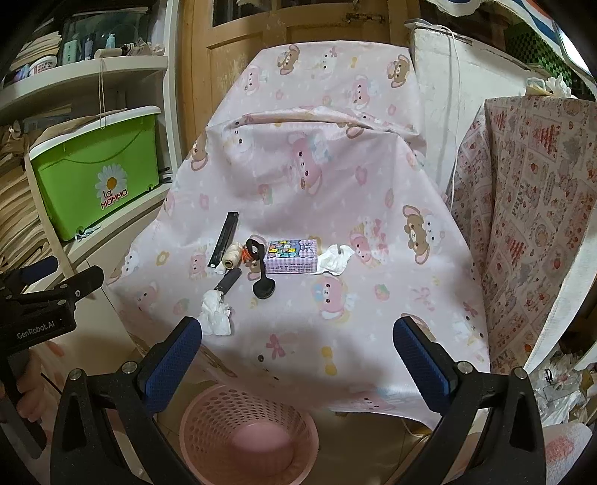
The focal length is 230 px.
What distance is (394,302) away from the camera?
0.890 feet

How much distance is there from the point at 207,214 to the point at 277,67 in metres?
0.40

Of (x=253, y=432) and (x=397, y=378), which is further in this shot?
(x=253, y=432)

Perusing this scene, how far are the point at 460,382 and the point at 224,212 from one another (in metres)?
0.38

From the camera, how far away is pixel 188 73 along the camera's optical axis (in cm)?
58.7

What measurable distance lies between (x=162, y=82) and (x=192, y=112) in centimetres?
21.7

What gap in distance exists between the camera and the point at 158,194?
1.934 ft

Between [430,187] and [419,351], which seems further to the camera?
[430,187]

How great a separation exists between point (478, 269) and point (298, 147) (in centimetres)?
38.9

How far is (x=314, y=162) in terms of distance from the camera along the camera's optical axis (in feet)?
0.96

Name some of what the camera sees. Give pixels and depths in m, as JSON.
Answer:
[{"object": "pink bear-print cloth", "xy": [373, 299], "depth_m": 0.279}, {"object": "pink perforated basket", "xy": [248, 435], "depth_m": 0.433}, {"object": "purple patterned box", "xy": [292, 256], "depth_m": 0.309}, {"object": "black flat stick", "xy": [224, 244], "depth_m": 0.347}, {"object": "black spoon", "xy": [263, 287], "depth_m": 0.289}, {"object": "dark cylinder", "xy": [230, 280], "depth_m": 0.299}]

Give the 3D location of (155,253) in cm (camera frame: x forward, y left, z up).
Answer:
(35.5, 25.6, -0.2)

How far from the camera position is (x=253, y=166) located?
323 mm

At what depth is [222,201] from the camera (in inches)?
14.40

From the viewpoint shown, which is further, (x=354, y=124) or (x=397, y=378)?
(x=354, y=124)

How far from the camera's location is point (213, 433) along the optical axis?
0.36m

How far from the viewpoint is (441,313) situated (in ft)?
0.81

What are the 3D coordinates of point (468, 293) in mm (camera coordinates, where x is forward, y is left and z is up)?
(274, -258, -63)
